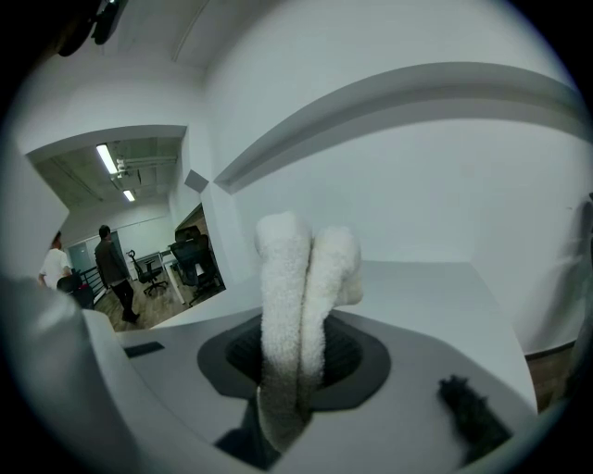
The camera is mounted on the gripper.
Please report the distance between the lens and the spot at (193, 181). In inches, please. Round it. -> 45 in, roughly.
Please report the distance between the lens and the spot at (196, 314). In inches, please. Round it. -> 18 in, roughly.
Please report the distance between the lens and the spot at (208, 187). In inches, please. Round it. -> 46 in, roughly.
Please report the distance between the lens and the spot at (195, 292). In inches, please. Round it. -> 77 in, roughly.
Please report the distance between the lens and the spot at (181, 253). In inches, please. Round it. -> 58 in, roughly.
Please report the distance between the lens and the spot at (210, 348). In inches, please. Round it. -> 2 in, roughly.
